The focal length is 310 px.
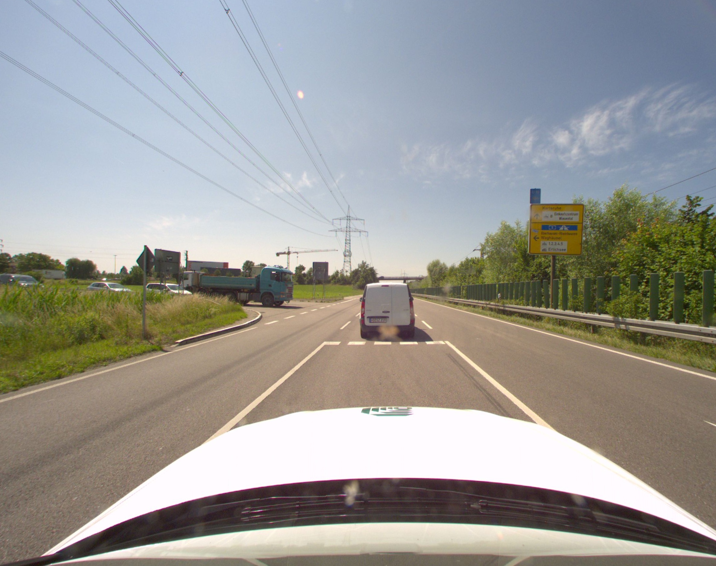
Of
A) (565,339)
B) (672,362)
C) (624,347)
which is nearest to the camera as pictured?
(672,362)

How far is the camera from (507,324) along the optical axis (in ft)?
41.8

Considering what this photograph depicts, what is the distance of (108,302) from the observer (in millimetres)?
12087

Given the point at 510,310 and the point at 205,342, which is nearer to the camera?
the point at 205,342

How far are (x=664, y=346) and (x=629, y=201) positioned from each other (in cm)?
979

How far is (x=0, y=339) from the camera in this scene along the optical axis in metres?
7.77

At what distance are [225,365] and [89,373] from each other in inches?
98.0

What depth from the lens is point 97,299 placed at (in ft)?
38.8

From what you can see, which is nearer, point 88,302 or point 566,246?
point 88,302

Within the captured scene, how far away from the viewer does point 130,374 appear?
6.21 m

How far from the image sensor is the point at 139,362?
24.1ft

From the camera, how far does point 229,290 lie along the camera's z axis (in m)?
28.2

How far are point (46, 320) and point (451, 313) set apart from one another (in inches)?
692

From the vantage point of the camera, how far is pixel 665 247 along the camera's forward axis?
397 inches

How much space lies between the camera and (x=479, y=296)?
22297 mm

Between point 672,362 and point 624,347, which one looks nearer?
point 672,362

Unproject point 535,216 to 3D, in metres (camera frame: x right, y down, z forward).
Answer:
(8.88, -3.25, 14.93)

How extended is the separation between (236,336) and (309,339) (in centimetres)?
290

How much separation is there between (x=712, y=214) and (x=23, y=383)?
18.8m

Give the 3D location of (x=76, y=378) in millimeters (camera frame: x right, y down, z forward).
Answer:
(-4994, 1693, 5958)

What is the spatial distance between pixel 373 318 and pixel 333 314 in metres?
10.9

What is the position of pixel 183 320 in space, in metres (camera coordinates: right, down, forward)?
(-7.09, 1.52, 13.40)

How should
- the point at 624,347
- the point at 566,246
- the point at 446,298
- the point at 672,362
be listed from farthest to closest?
the point at 446,298 → the point at 566,246 → the point at 624,347 → the point at 672,362
